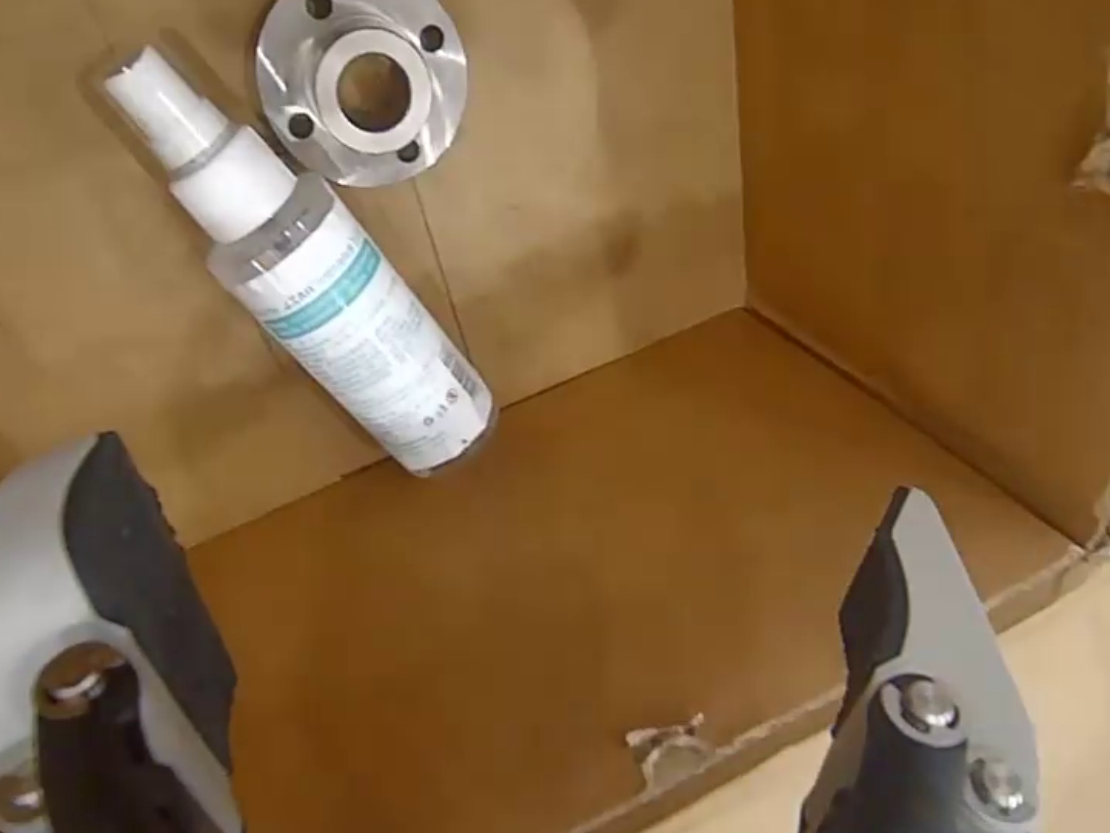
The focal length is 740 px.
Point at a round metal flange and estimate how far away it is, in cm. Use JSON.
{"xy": [362, 65], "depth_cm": 19.3}
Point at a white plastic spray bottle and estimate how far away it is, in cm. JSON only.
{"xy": [293, 251], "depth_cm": 18.7}
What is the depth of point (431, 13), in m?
0.190
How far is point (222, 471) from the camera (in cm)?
24.8
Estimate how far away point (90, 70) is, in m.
0.175
